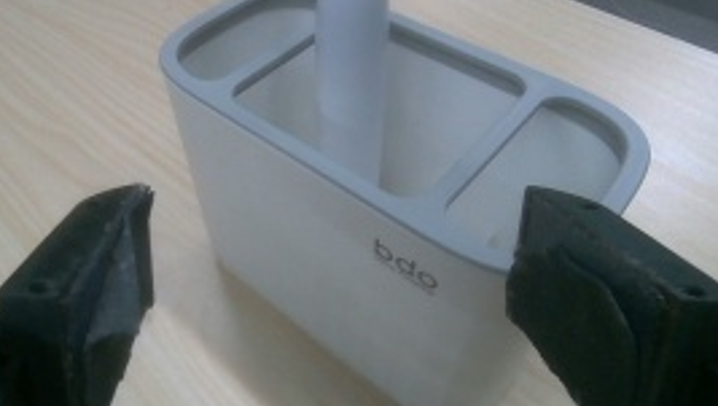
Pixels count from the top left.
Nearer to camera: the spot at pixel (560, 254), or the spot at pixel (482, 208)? the spot at pixel (560, 254)
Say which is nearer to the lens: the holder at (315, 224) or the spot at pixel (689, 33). the holder at (315, 224)
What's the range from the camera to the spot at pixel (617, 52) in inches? 15.8 inches
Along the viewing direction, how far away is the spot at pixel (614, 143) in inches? 7.1 inches
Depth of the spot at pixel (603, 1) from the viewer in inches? 71.9 inches
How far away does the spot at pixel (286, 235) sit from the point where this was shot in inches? 7.9 inches
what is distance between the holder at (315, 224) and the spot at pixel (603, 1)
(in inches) 74.9 inches
